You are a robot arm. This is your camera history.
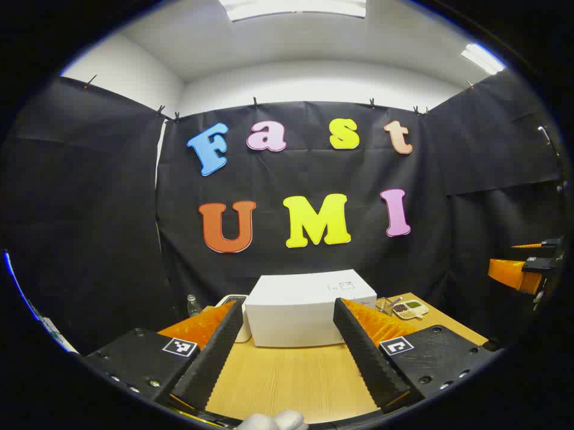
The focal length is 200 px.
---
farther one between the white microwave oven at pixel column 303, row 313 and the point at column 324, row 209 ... the point at column 324, row 209
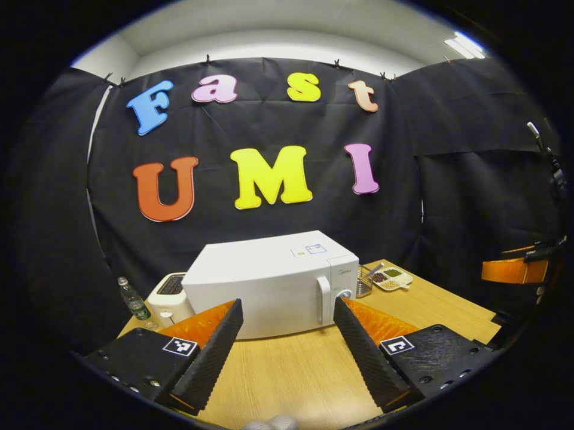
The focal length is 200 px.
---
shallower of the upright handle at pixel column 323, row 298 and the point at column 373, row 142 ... the upright handle at pixel column 323, row 298
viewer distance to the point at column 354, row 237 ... 896 mm
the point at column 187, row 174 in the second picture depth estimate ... 699 mm
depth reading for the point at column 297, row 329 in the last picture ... 402 mm
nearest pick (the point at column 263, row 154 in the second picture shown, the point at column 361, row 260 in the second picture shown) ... the point at column 263, row 154 in the second picture shown
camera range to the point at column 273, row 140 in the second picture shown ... 794 mm
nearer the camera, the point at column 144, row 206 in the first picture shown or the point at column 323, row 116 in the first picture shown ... the point at column 144, row 206 in the first picture shown
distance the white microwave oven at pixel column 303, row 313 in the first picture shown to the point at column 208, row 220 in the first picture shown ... 700 mm
